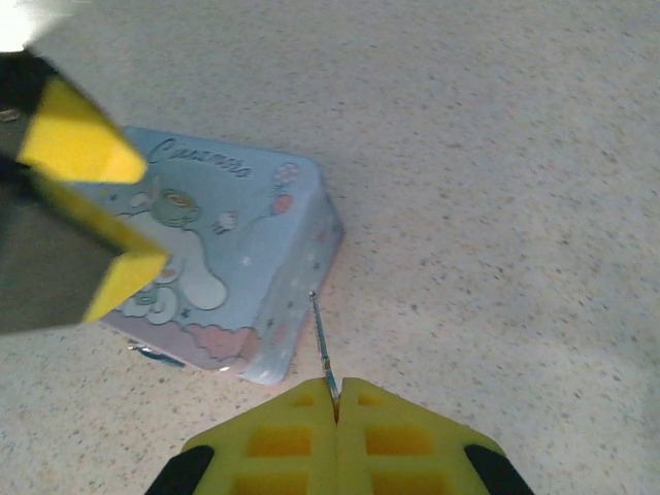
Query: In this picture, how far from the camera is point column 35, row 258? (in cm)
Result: 12.8
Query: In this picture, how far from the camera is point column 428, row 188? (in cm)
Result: 29.2
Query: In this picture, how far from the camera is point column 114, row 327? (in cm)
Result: 21.9
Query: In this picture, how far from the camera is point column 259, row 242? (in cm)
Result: 21.8
